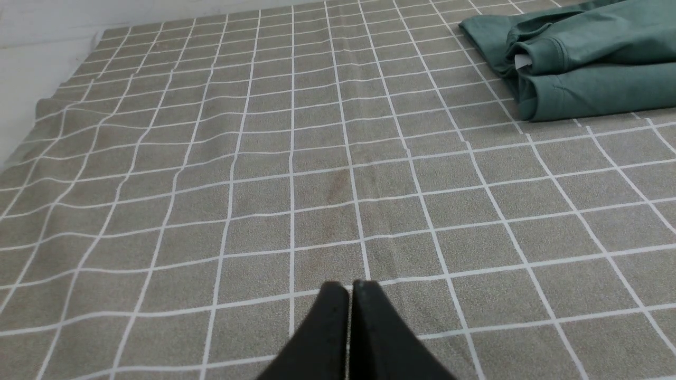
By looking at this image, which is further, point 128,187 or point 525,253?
point 128,187

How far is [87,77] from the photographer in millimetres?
591

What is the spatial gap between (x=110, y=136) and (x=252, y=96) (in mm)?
146

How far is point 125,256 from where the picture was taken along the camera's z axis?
335 millimetres

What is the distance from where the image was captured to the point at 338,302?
0.331 feet

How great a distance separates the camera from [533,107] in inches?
15.86

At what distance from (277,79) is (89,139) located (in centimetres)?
20.1

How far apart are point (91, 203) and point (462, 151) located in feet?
0.997

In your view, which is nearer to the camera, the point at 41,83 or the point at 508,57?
the point at 508,57

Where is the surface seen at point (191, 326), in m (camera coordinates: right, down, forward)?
(-0.088, 0.077, 0.282)

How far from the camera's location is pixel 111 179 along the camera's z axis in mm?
412

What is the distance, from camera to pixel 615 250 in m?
0.293

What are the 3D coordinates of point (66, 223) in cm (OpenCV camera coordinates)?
(-21.1, 2.1, 37.1)

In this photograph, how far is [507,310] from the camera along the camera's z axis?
0.881 ft

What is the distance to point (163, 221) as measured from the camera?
1.183ft

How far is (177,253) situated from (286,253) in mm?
77

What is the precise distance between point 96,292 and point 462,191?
259mm

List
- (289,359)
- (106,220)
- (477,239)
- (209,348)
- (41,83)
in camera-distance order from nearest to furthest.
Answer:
(289,359) → (209,348) → (477,239) → (106,220) → (41,83)

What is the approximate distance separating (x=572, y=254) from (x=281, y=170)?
0.224m

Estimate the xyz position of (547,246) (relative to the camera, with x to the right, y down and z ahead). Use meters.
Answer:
(0.131, 0.032, 0.301)

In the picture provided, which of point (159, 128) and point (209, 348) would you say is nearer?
point (209, 348)

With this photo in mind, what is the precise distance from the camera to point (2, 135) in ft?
1.671

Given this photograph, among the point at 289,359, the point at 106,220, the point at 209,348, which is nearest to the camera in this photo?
the point at 289,359
